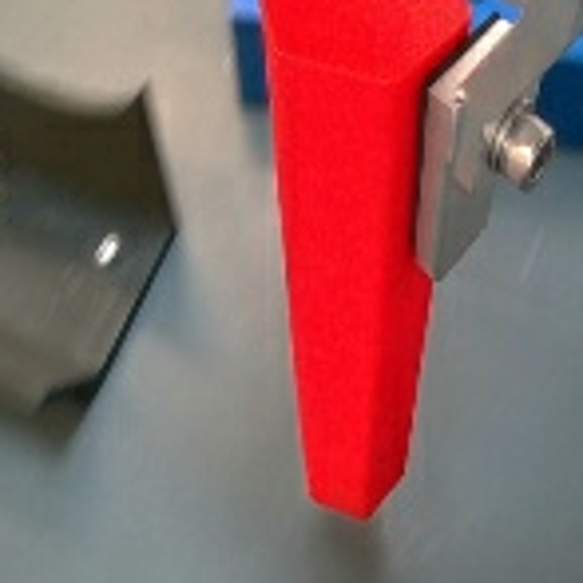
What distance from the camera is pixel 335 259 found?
13.9 cm

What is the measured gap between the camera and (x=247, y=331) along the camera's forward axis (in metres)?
0.312

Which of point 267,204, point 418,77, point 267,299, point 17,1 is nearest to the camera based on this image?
point 418,77

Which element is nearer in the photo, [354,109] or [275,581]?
[354,109]

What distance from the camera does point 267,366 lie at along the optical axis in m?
0.302

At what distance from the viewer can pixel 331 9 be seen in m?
0.119

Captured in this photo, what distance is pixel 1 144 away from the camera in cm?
35.3

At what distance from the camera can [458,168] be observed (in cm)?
11.5

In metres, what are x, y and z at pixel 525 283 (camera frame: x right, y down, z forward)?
(0.122, -0.003, 0.313)

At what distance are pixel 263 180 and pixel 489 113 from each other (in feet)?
0.824

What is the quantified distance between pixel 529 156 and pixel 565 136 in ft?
0.888

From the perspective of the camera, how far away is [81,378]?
0.286m

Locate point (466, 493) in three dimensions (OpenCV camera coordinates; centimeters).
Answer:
(7.7, 6.7, 26.8)

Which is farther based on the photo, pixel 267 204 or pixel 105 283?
pixel 267 204

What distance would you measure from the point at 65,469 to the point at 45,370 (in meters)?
0.035

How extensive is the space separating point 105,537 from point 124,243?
0.114 metres

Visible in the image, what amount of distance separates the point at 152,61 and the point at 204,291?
142mm

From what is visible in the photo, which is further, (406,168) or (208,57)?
(208,57)

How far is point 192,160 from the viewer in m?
0.364

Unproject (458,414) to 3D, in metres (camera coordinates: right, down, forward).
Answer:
(0.078, 0.043, 0.284)

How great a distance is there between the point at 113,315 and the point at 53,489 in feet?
0.219

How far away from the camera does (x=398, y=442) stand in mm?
196

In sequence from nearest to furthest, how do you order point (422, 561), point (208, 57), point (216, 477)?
point (422, 561), point (216, 477), point (208, 57)
